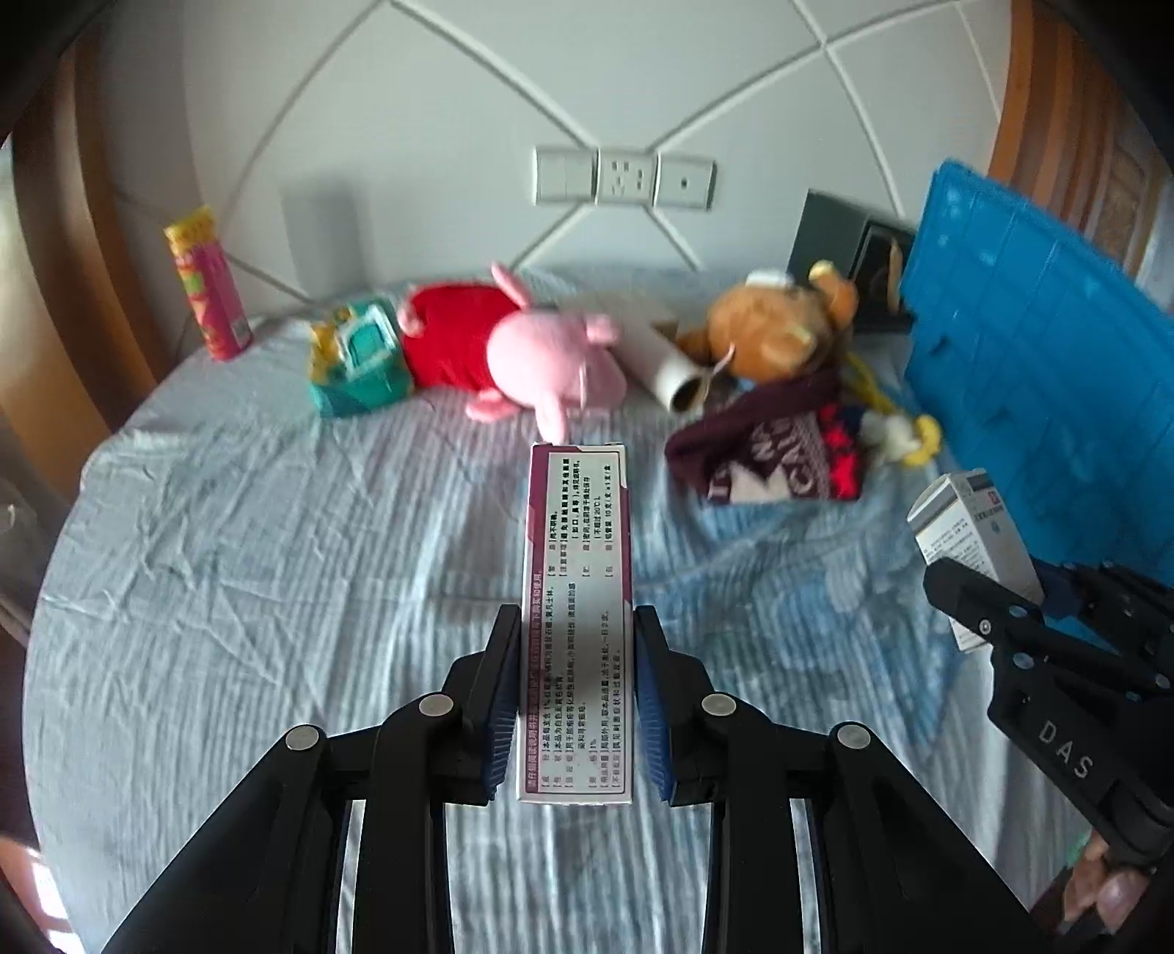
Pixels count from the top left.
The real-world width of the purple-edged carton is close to 0.026 meters.
